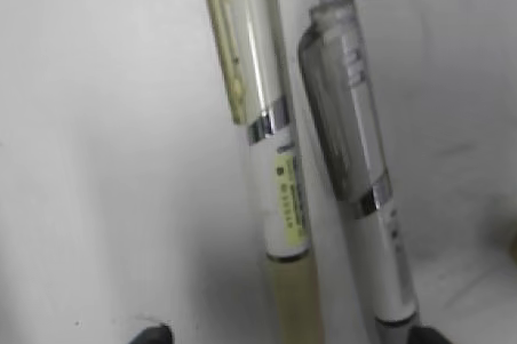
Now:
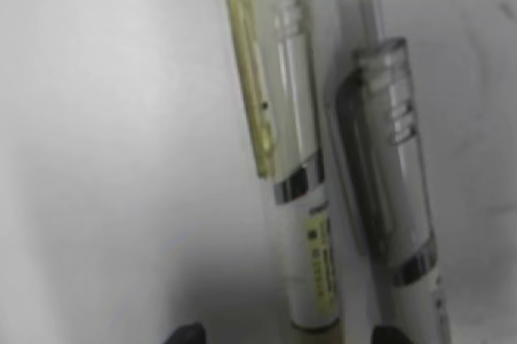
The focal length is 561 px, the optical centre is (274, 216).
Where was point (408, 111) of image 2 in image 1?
[358, 59]
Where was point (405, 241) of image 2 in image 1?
[362, 176]
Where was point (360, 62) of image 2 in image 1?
[315, 16]
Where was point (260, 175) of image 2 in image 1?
[234, 120]
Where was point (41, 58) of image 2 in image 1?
[47, 21]
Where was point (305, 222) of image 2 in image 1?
[274, 159]
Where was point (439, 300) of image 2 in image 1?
[395, 231]
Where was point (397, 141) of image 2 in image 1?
[350, 85]
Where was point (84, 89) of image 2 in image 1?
[83, 48]
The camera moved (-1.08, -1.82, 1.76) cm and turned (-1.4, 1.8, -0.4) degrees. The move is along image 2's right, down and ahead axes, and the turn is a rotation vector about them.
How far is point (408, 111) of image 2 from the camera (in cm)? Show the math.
Match in image 1: (358, 59)
Lens distortion: small
Without the rotation = (358, 59) rotated by (1.4, -1.8, 0.4) degrees = (342, 45)
Parallax in x = 342 − 408 = -66 px
Pixels from centre = 342 − 274 = 68 px
Depth = (focal length × move right − pixels from centre × move ahead) ÷ parallax = (561 × (-1.08) − 68 × 1.76) ÷ (-66) = (-605.88 − 119.68) ÷ (-66) = -725.56 ÷ (-66) = 11.0 cm
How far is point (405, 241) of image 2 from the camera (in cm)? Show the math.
Match in image 1: (362, 176)
Lens distortion: small
Without the rotation = (362, 176) rotated by (1.4, -1.8, 0.4) degrees = (345, 163)
Parallax in y = 163 − 241 = -78 px
Pixels from centre = 163 − 216 = -53 px
Depth = (focal length × move down − pixels from centre × move ahead) ÷ parallax = (561 × (-1.82) − (-53) × 1.76) ÷ (-78) = (-1021.02 − (-93.28)) ÷ (-78) = -927.74 ÷ (-78) = 11.9 cm
